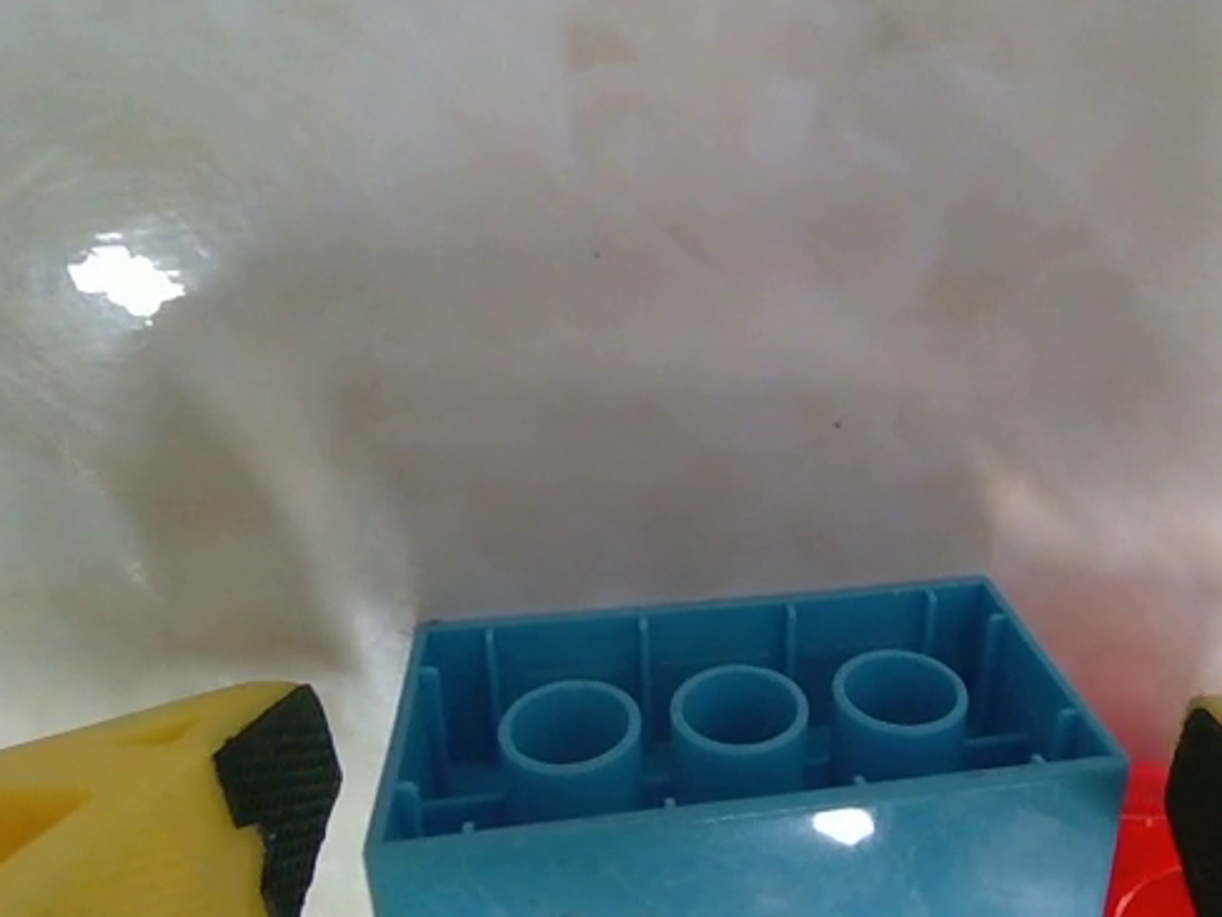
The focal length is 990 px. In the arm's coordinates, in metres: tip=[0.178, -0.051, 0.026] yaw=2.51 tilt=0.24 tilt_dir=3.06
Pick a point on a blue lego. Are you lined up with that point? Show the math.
Blue lego: at (569, 833)
Spot straight below the gripper: (748, 739)
Error right in the image ≈ -0.017 m
Error up in the image ≈ 0.003 m
Image right, in the arm's axes = (cos(yaw), sin(yaw)) = (cos(2.51), sin(2.51)) = (-0.807, 0.590)
Image up, in the arm's axes = (-sin(yaw), cos(yaw)) = (-0.590, -0.807)
Move = error right * image right + error up * image up = -0.017 * (-0.807, 0.590) + 0.003 * (-0.590, -0.807) = (0.012, -0.012) m
Goal = tip + move = (0.178, -0.051) + (0.012, -0.012) = (0.190, -0.063) m
Distance to move = sqrt(0.012^2 + (-0.012)^2) = 0.017 m
Lined up (within 0.02 m)? 0.017 < 0.02, so yes
